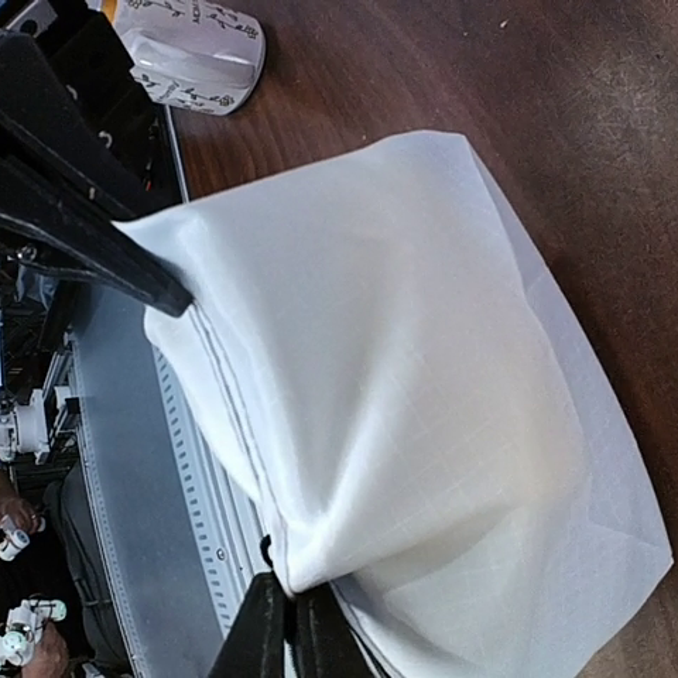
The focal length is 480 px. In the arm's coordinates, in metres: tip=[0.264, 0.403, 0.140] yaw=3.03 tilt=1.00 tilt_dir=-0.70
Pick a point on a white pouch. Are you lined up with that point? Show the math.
White pouch: at (383, 360)
Where the gripper would land if lowered vertically: (539, 479)
Offset right in the image ≈ 0.015 m (as if seen from straight overhead; perspective puts the point's pixel left of the landing spot)
Offset up in the image ≈ 0.050 m
Image right, in the arm's axes = (cos(yaw), sin(yaw)) = (cos(3.03), sin(3.03)) = (-0.994, 0.111)
Image up, in the arm's axes = (-sin(yaw), cos(yaw)) = (-0.111, -0.994)
Move = offset right · image right + offset up · image up = 0.015 · (-0.994, 0.111) + 0.050 · (-0.111, -0.994) = (-0.020, -0.048) m
Target = tip + move = (0.264, 0.403) + (-0.020, -0.048) = (0.244, 0.355) m
Distance to move = √((-0.020)² + (-0.048)²) = 0.052 m
Lined up (within 0.02 m)? 0.052 ≥ 0.02, so no
